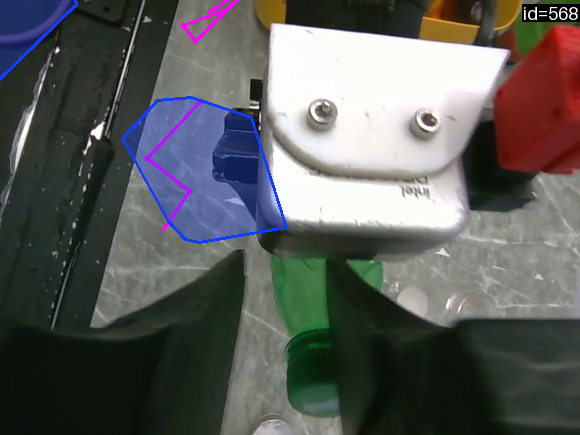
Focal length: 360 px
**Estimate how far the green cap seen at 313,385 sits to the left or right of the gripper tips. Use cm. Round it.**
Right: 1 centimeter.

